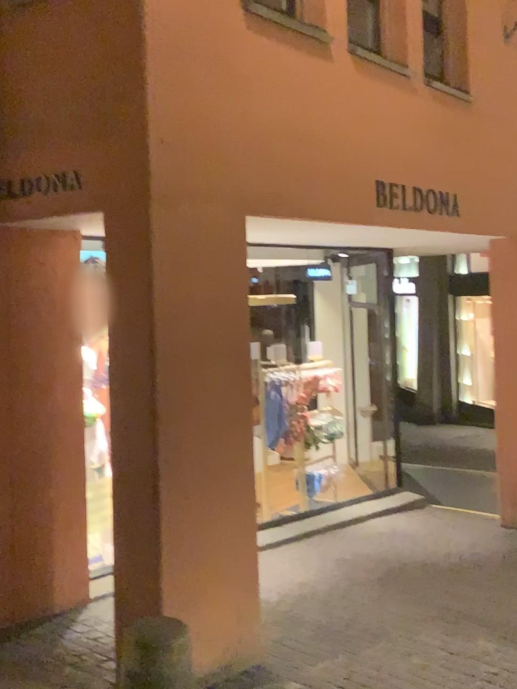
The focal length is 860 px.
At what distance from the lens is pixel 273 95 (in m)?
4.49

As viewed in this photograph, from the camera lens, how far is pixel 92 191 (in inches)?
146

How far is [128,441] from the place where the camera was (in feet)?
12.2

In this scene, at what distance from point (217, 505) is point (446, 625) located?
1.55 metres

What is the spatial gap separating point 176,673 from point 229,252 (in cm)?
191

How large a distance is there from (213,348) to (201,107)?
45.5 inches

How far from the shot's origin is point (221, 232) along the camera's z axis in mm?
4162

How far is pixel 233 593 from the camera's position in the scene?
421 cm

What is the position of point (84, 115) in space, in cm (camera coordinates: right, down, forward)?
(-77, -101, 369)

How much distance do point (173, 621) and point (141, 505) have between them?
492mm

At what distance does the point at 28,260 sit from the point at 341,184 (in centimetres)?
181

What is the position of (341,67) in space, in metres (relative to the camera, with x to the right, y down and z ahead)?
(0.49, -1.61, 4.92)

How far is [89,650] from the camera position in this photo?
13.6ft

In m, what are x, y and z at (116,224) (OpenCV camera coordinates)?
(-0.62, -0.52, 3.69)

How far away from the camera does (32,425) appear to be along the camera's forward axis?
4692 millimetres

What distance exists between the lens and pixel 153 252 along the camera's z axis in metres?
3.74

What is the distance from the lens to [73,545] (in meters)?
4.81
